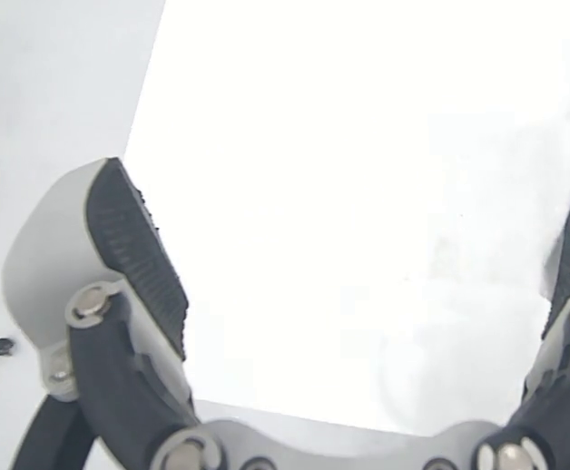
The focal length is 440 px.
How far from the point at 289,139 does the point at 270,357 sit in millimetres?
165

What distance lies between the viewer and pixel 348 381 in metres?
0.315

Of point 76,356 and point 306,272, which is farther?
point 306,272

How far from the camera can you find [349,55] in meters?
0.341

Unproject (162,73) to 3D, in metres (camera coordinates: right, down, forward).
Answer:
(-0.107, -0.140, 0.379)

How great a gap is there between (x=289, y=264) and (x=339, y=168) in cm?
8.2

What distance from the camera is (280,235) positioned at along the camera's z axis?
0.338 meters

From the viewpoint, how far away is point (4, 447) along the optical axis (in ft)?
3.868

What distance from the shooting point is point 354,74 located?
338 mm

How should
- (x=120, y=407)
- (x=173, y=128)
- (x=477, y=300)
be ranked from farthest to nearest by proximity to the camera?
(x=173, y=128) → (x=477, y=300) → (x=120, y=407)

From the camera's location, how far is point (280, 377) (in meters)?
0.327

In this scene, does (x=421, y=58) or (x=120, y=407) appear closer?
(x=120, y=407)

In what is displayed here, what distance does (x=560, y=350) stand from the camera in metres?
0.078

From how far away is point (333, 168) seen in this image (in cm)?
33.3

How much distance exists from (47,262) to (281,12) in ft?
1.095

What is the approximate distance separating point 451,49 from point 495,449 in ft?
1.077

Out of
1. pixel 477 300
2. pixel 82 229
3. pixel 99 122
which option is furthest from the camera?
pixel 99 122

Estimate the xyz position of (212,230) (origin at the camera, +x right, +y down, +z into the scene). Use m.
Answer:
(-0.055, -0.004, 0.351)

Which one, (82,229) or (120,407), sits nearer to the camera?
(120,407)

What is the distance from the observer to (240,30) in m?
0.370

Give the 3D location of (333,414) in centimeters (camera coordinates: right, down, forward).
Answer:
(3.4, 12.4, 31.6)

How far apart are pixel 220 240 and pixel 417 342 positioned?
6.49 inches

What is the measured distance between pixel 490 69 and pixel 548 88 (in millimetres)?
46
